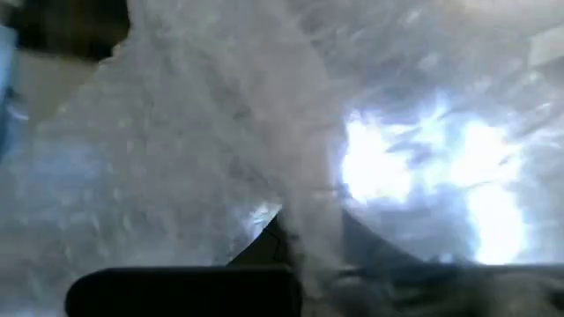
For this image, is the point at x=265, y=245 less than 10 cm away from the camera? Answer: yes
